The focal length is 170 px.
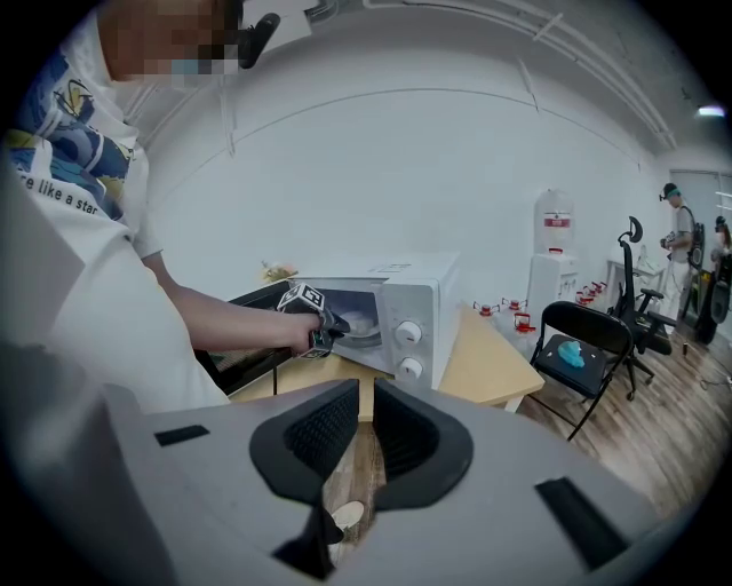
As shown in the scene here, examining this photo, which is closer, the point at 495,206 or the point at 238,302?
the point at 238,302

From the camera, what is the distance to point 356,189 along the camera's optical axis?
100.4cm

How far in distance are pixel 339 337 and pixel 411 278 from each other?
270 mm

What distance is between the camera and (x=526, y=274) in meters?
1.021

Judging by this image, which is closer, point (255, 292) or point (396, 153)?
point (255, 292)

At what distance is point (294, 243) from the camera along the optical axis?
112.5cm

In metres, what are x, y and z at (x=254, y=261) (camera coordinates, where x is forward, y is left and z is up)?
(1.170, 0.857, 0.232)

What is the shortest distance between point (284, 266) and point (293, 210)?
650 mm

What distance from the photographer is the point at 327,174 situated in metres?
0.994

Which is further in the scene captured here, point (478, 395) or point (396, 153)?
point (396, 153)

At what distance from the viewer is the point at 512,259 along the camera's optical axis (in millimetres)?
1011

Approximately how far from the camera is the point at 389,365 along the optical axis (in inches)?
14.75

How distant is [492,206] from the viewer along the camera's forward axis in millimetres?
953

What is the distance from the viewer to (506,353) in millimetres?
377

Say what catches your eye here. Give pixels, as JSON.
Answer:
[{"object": "black folding chair", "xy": [583, 345]}, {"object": "person", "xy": [675, 230]}, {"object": "water dispenser", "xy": [551, 269]}]

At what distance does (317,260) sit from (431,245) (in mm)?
760

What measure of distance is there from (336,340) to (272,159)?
4.458ft

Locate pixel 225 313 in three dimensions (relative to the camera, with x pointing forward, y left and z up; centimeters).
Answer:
(23.5, 23.0, -3.4)
